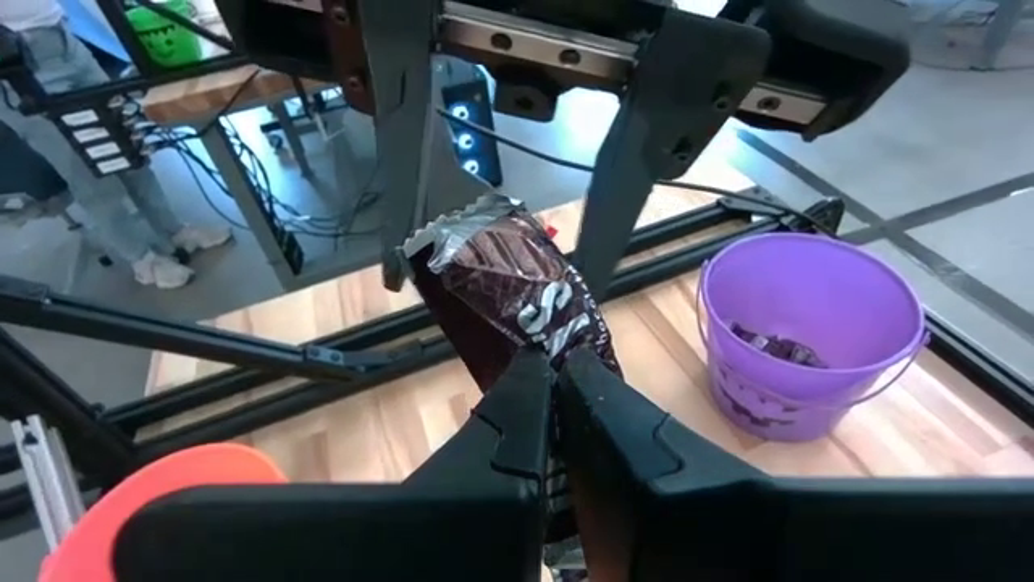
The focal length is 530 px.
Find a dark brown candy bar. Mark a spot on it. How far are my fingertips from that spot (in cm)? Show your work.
Where the fingertips would meet: at (565, 377), depth ≈ 10.9 cm
Dark brown candy bar: at (496, 280), depth ≈ 10.3 cm
Ahead = object depth - fingertip depth = 10.3 - 10.9 = -0.6 cm
Right of the fingertips ≈ -1.4 cm
Down from the fingertips ≈ -2.0 cm
Distance = √(ahead² + right² + down²) = √((-0.6)² + (-1.4)² + (-2.0)²) = 2.5 cm
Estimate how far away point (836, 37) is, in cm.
12.7
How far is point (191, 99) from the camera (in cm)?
126.1
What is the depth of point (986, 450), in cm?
39.9
